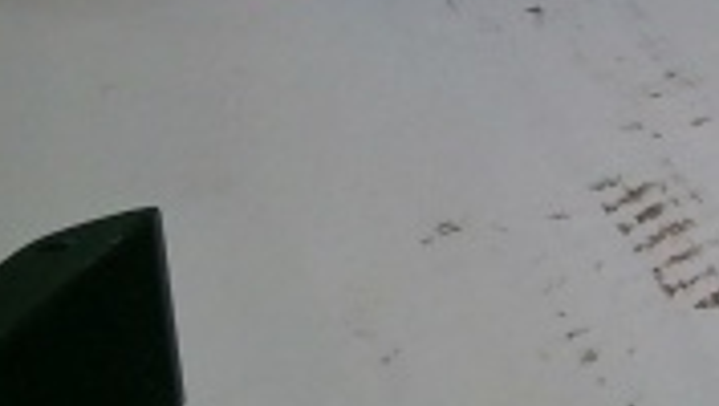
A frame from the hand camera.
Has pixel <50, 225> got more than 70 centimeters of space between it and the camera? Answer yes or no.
no
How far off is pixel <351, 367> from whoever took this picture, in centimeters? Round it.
31 centimeters
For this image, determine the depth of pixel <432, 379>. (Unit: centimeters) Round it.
30 centimeters
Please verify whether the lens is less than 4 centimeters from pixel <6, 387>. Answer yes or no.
no
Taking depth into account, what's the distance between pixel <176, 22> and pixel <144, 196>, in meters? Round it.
0.11 meters
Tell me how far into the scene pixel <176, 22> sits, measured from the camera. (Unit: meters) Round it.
0.43 meters
